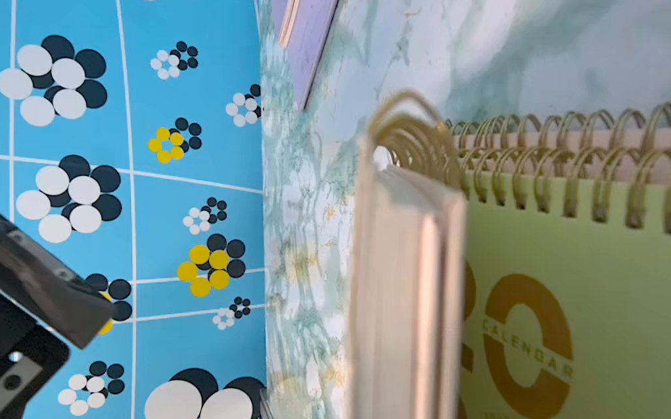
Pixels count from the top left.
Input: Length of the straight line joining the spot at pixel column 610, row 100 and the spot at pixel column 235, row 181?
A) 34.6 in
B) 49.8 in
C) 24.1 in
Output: C) 24.1 in
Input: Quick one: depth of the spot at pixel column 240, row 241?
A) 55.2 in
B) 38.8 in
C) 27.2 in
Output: C) 27.2 in
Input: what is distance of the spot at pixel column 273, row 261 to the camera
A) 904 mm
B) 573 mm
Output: B) 573 mm
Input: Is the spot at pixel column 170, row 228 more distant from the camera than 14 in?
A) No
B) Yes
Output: B) Yes
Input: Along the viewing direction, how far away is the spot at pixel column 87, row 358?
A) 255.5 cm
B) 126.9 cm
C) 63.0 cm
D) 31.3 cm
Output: C) 63.0 cm
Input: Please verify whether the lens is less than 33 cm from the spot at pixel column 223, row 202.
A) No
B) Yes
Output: A) No
